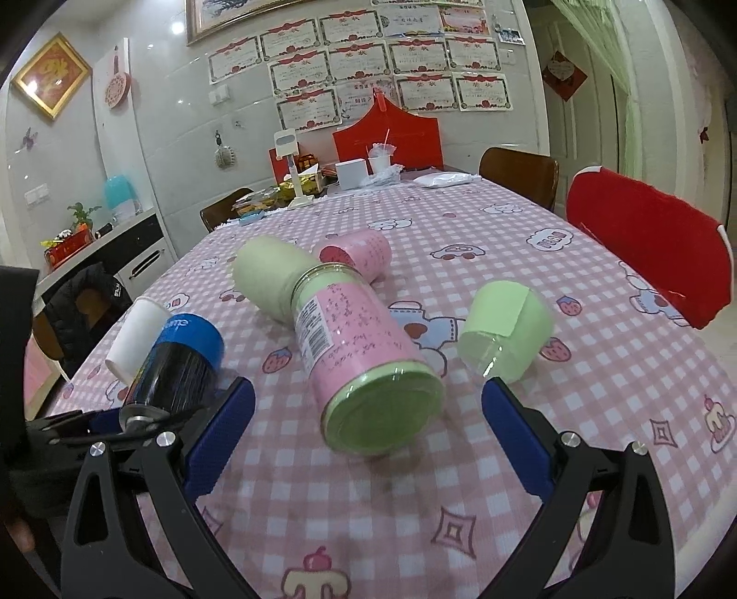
far object the stand vs the surface at 553,387: the stand
real distance the surface at 354,378 to the pink cup at 357,254: 18.2cm
light green cup position in the image: 505,337
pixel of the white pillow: white pillow not visible
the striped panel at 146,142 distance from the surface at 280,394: not found
